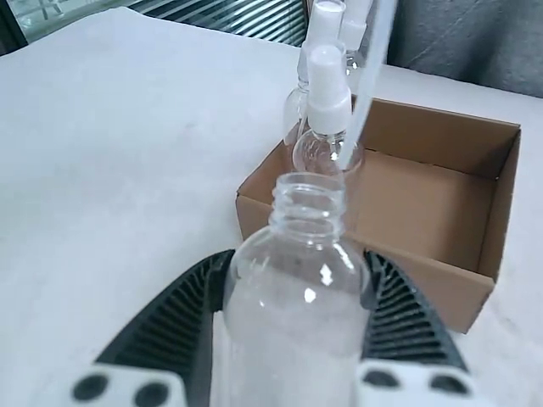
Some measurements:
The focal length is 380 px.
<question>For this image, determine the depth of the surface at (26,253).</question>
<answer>12.3 in</answer>
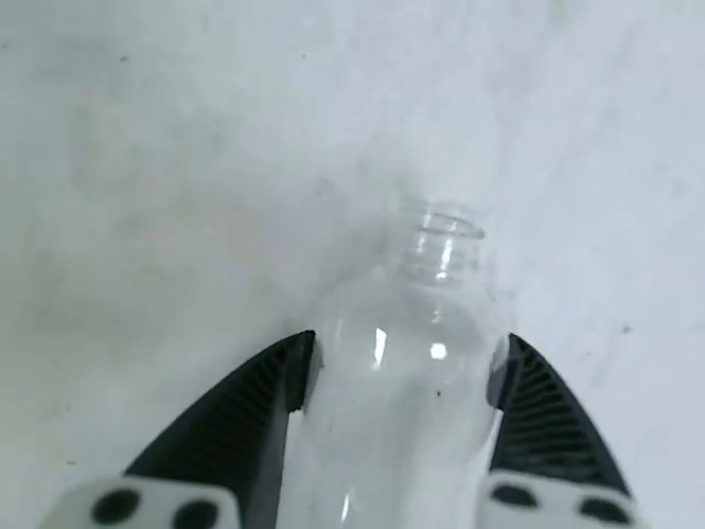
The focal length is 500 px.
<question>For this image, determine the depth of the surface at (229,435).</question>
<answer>3.5 in</answer>
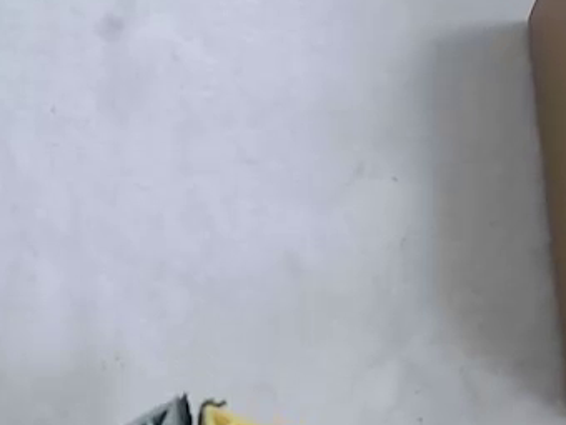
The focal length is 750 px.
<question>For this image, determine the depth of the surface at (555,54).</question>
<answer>10.4 in</answer>
